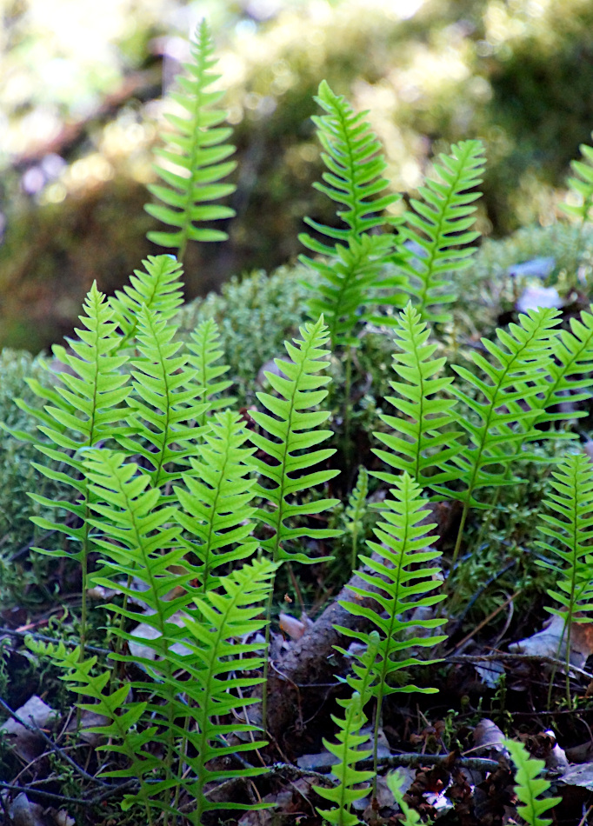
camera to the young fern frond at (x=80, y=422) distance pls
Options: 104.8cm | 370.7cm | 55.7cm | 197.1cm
55.7cm
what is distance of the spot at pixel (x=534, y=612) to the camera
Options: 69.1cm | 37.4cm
69.1cm
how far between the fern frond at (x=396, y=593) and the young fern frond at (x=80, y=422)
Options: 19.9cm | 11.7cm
19.9cm
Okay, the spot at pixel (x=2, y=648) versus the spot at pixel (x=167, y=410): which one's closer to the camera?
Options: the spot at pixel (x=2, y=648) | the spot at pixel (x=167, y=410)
the spot at pixel (x=167, y=410)
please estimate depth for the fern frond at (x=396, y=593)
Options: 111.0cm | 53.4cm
53.4cm
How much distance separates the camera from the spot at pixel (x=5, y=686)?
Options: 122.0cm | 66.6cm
66.6cm
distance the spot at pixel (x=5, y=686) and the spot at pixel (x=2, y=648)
2.7cm
